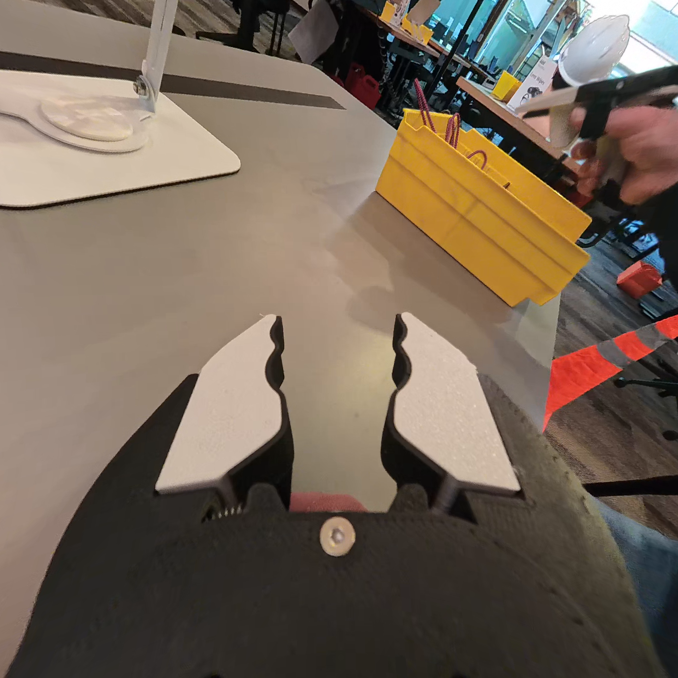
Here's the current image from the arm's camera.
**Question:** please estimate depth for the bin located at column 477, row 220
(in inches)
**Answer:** 14.2in

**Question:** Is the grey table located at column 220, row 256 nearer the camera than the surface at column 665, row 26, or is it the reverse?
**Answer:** The grey table located at column 220, row 256

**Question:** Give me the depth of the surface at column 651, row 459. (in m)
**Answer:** 1.632m

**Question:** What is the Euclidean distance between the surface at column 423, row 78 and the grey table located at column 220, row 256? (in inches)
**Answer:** 193.9in

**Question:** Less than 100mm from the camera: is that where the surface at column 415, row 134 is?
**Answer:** No

